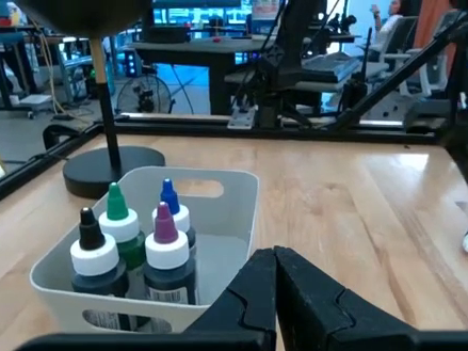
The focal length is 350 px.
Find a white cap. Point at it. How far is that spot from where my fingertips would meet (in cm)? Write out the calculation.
Where the fingertips would meet: at (270, 256), depth ≈ 11.0 cm
White cap: at (97, 261), depth ≈ 21.3 cm
Forward = object depth - fingertip depth = 21.3 - 11.0 = 10.3 cm
Right of the fingertips ≈ -9.7 cm
Down from the fingertips ≈ 2.2 cm
Distance = √(forward² + right² + down²) = √(10.3² + (-9.7)² + 2.2²) = 14.3 cm
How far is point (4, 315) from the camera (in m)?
0.295
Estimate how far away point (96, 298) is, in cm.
20.6
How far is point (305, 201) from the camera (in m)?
0.486
